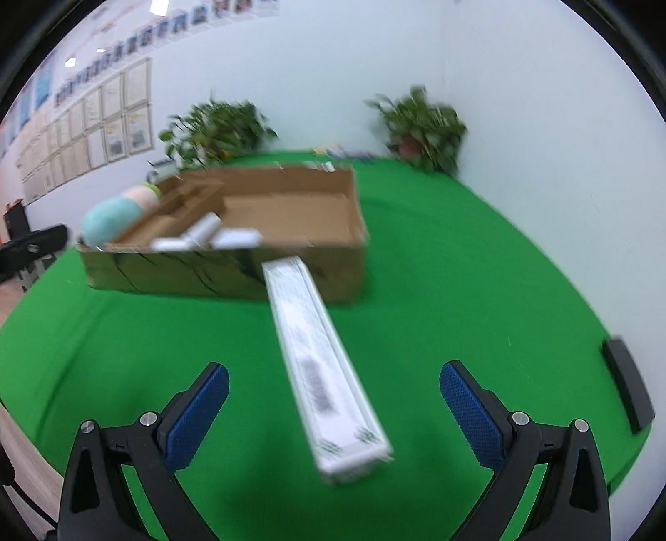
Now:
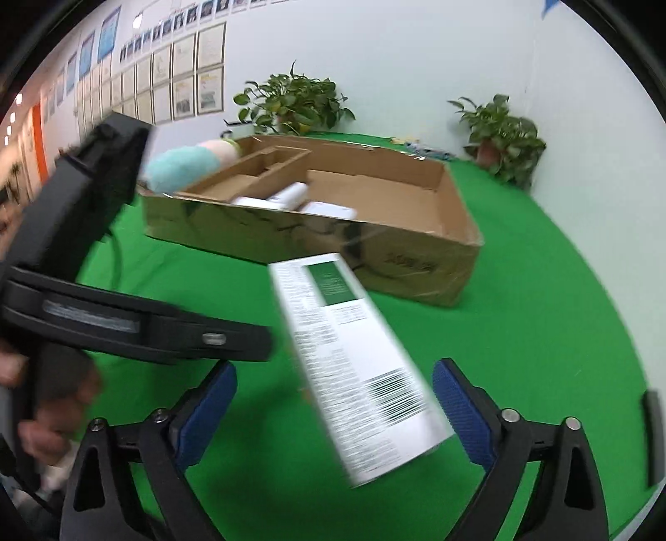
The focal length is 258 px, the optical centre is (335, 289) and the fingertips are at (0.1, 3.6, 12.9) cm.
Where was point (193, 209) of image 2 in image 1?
[120, 258]
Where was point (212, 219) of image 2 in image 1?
[136, 264]
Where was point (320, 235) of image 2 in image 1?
[220, 266]
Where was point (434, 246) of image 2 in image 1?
[315, 255]
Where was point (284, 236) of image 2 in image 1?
[193, 271]
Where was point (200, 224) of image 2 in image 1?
[127, 270]
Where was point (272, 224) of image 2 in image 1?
[182, 261]
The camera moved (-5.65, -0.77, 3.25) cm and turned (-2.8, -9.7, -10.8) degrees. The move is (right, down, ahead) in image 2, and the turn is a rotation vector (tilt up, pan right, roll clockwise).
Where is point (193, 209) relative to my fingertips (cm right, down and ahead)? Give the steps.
Same point in image 1: (120, 258)
Lens distortion: too large to triangulate
Estimated depth ≈ 24.4 cm
Right of the camera ≈ -15.7 cm
Down from the camera ≈ -8.8 cm
From the fingertips = (right, down, depth) − fingertips = (-15.7, -8.8, 24.4) − (0.1, 3.6, 12.9) = (-15.8, -12.4, 11.5) cm
Would the fingertips close on that exact spot? no
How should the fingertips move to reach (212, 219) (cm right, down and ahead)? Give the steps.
Same point in image 1: (136, 264)
Lens distortion: too large to triangulate
Estimated depth ≈ 25.0 cm
Right of the camera ≈ -13.3 cm
Down from the camera ≈ -7.5 cm
From the fingertips = (right, down, depth) − fingertips = (-13.3, -7.5, 25.0) − (0.1, 3.6, 12.9) = (-13.4, -11.1, 12.1) cm
Would the fingertips close on that exact spot? no
